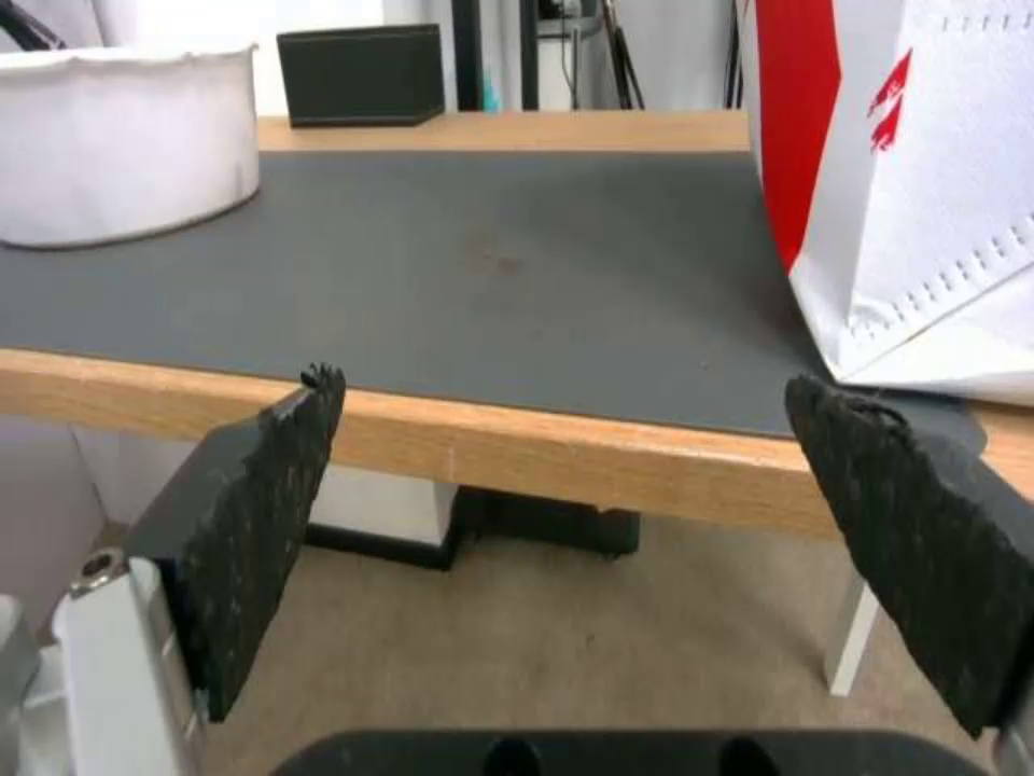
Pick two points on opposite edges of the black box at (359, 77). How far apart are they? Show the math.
Physical span ≈ 22.5 cm
Edge pixels: (284, 83), (442, 72)
Apparent span = √((442 − 284)² + (83 − 72)²) = 158 px
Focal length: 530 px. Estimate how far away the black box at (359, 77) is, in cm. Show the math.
Depth = focal length × physical span ÷ apparent span = 530 × 22.5 ÷ 158 = 75.5 cm
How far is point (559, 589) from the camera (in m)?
1.163
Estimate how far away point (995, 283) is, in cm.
18.2
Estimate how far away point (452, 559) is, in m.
1.230
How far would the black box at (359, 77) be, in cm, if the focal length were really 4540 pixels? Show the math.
Depth = focal length × physical span ÷ apparent span = 4540 × 22.5 ÷ 158 = 646.5 cm
